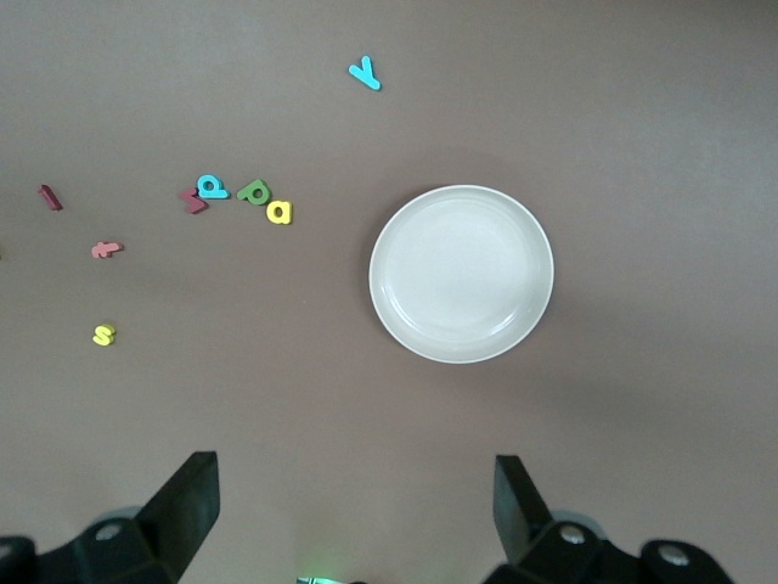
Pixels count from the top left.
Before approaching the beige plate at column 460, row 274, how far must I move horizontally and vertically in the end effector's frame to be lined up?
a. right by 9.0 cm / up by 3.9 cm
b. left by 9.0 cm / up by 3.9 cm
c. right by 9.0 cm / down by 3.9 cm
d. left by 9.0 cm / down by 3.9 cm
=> a
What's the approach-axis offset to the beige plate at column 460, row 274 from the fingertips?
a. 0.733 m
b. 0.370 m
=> b
